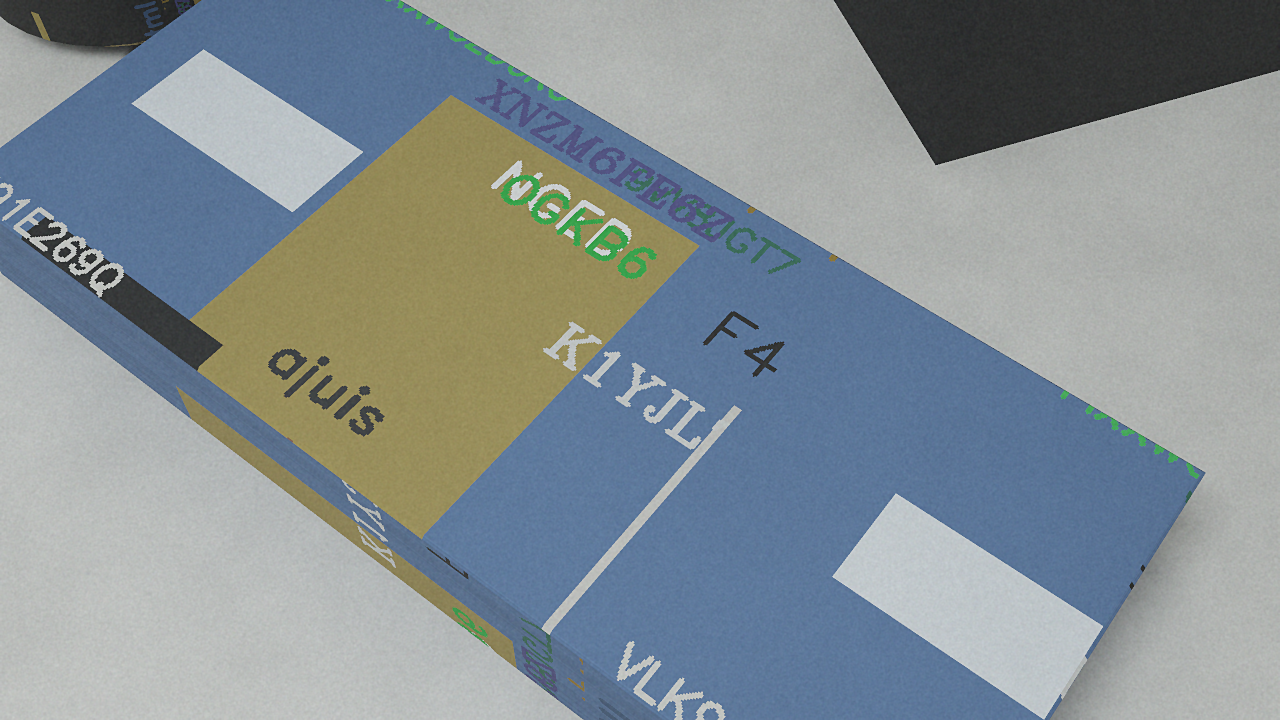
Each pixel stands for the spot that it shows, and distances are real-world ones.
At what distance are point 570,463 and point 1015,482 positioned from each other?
86mm

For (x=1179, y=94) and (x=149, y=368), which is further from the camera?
(x=1179, y=94)

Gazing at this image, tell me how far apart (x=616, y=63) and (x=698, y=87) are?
24 millimetres

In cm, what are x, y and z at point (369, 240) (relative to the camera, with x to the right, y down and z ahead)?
(-5.8, -2.6, 31.1)

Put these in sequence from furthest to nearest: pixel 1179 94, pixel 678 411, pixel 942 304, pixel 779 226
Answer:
pixel 1179 94
pixel 942 304
pixel 779 226
pixel 678 411

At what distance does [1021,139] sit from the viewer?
37.4 centimetres

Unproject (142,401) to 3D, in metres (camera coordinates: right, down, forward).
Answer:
(-0.113, 0.009, 0.328)

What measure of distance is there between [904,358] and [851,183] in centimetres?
8.3

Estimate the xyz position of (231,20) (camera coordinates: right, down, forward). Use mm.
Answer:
(-98, -82, 347)

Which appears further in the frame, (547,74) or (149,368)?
(547,74)

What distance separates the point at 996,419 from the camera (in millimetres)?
288

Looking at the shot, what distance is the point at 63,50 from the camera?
0.39 meters

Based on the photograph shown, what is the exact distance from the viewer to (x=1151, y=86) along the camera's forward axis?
0.38 m

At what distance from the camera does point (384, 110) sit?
0.33 meters

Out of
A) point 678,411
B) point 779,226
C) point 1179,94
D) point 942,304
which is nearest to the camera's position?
point 678,411

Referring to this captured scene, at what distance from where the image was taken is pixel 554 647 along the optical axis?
266mm

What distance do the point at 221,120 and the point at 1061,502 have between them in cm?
20.2

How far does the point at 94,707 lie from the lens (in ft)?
0.95

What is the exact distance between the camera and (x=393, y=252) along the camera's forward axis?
1.014 feet

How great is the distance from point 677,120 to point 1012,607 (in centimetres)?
16.6

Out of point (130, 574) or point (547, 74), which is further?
point (547, 74)

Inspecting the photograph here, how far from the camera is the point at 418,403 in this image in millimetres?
288

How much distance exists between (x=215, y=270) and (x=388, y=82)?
63 mm
